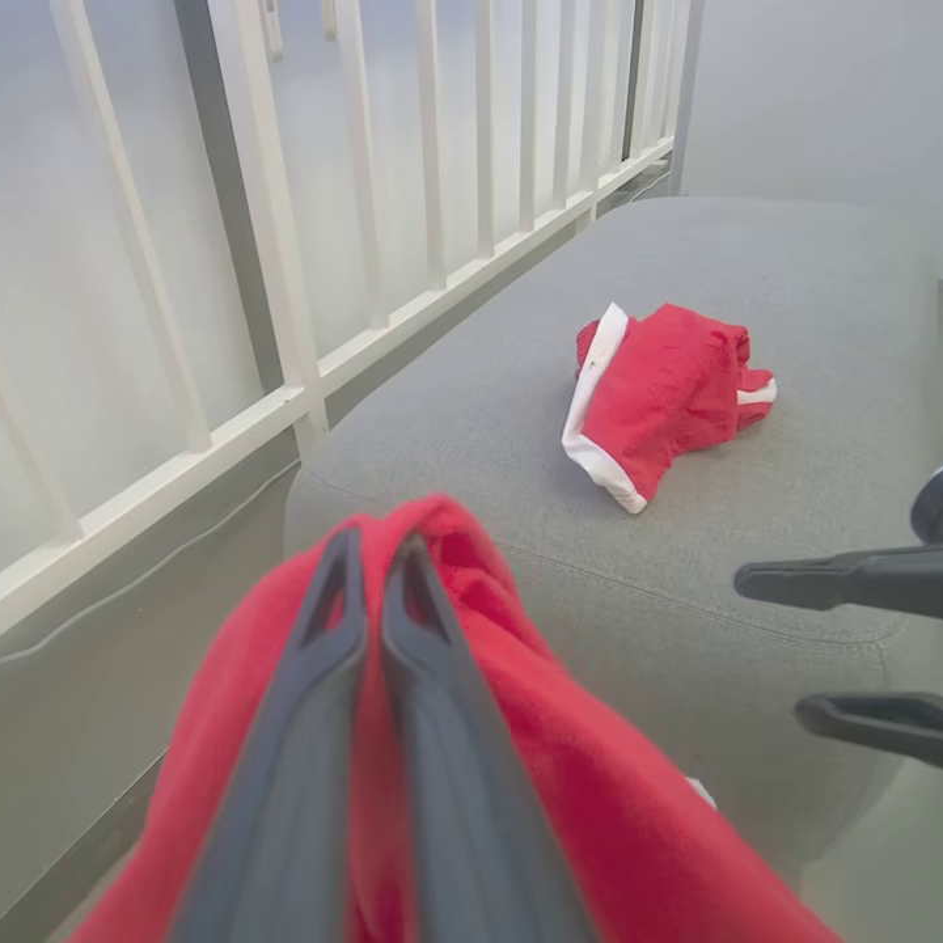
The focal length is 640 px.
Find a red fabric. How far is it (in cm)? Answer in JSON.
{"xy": [667, 410], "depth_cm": 52.4}
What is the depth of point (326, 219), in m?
1.13
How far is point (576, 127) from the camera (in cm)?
166.2
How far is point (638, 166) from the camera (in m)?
2.07
